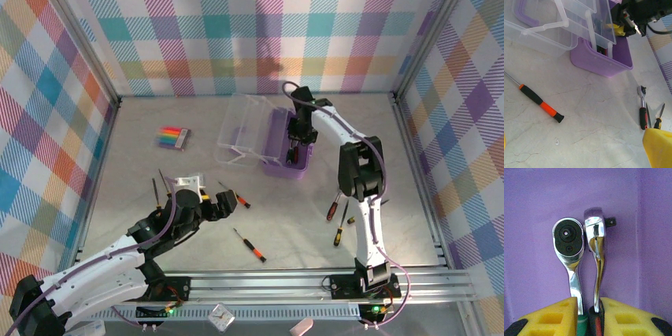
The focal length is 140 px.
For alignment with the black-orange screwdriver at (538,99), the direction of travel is left.
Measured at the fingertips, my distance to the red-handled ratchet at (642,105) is 396 mm.
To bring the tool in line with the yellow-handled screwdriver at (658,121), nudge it right.
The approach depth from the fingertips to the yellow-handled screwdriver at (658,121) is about 271 mm.
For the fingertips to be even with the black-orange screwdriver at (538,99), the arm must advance 135 mm.
